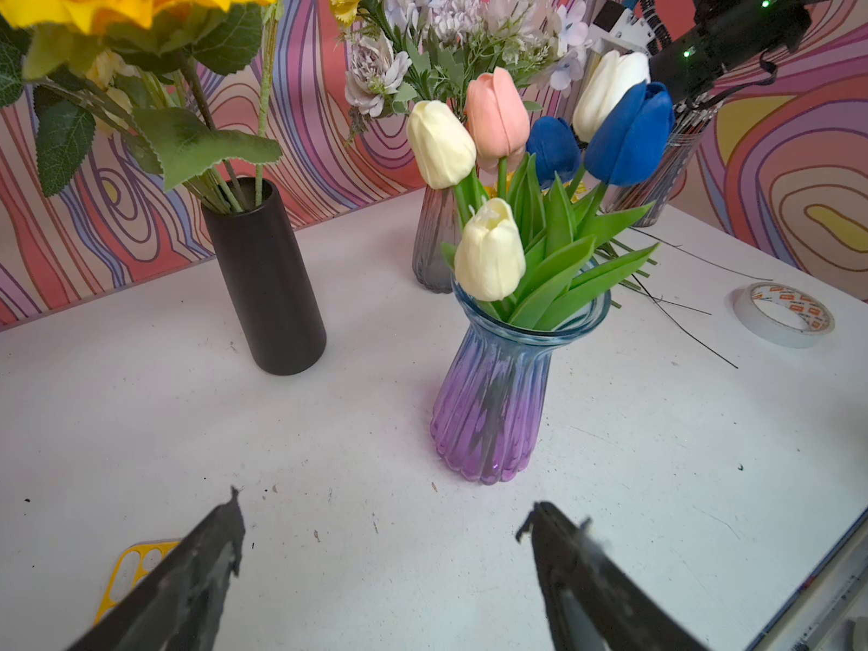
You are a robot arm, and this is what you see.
1. Looking at the image, how far left or right of the fingertips is the purple vase @ (485, 421)?
A. 0.087 m to the left
B. 0.087 m to the right
B. 0.087 m to the right
2. Up or down, going by the wrist camera, to point the end effector at the pink tulip?
A. down
B. up
B. up
3. is the pink tulip on the gripper's right side
A. No
B. Yes
B. Yes
4. Robot self-check: advance 0.4 m in gripper direction; still short of the purple vase @ (485, 421)?
A. Yes
B. No
B. No
5. How far must the end effector move forward until its tips are level with the pink tulip?
A. 0.169 m
B. 0.034 m
C. 0.099 m
D. 0.058 m
A. 0.169 m
